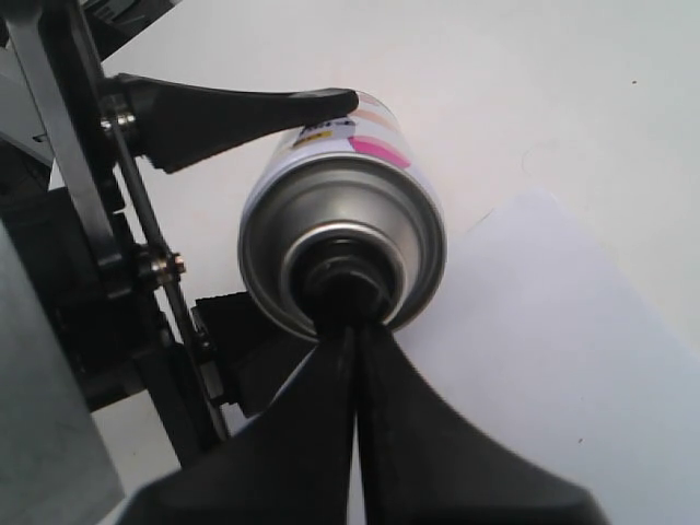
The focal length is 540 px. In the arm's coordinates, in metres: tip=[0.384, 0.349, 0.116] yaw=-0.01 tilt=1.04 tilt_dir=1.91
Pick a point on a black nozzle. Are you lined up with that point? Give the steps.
Black nozzle: pixel (348, 282)
Spot straight below the gripper: (513, 489)
Gap right in the picture ≈ 0.001 m
Gap up in the picture ≈ 0.025 m
Picture right, in the arm's axes = (cos(yaw), sin(yaw)) = (cos(-0.01), sin(-0.01)) = (1.000, -0.010)
Picture up, in the arm's axes = (-sin(yaw), cos(yaw)) = (0.010, 1.000)
Move = gap right × picture right + gap up × picture up = 0.001 × (1.000, -0.010) + 0.025 × (0.010, 1.000) = (0.001, 0.025) m
Target = tip + move = (0.384, 0.349) + (0.001, 0.025) = (0.385, 0.374) m
Distance to move = √(0.001² + 0.025²) = 0.025 m
Lined up (within 0.02 m)? 0.025 ≥ 0.02, so no
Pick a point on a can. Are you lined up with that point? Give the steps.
Can: pixel (343, 236)
Spot straight below the gripper: (513, 489)
Gap right in the picture ≈ 0.000 m
Gap up in the picture ≈ 0.038 m
Picture right, in the arm's axes = (cos(yaw), sin(yaw)) = (cos(-0.01), sin(-0.01)) = (1.000, -0.010)
Picture up, in the arm's axes = (-sin(yaw), cos(yaw)) = (0.010, 1.000)
Move = gap right × picture right + gap up × picture up = 0.000 × (1.000, -0.010) + 0.038 × (0.010, 1.000) = (0.000, 0.038) m
Target = tip + move = (0.384, 0.349) + (0.000, 0.038) = (0.384, 0.387) m
Distance to move = √(0.000² + 0.038²) = 0.038 m
Lined up (within 0.02 m)? 0.038 ≥ 0.02, so no
